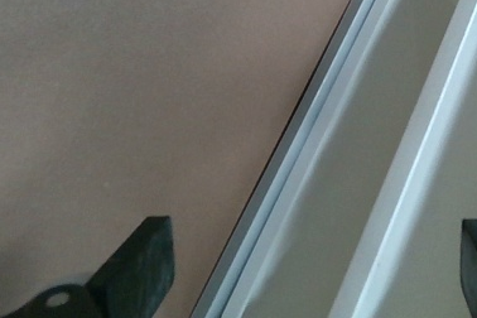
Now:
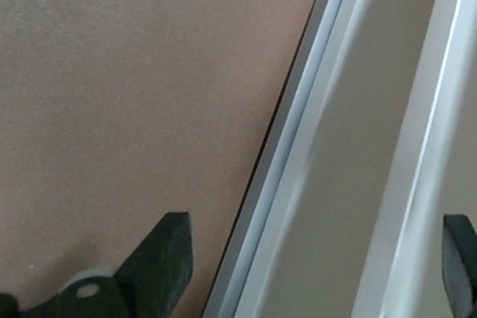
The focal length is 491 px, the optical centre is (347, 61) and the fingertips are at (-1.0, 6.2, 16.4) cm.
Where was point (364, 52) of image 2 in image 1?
[383, 57]
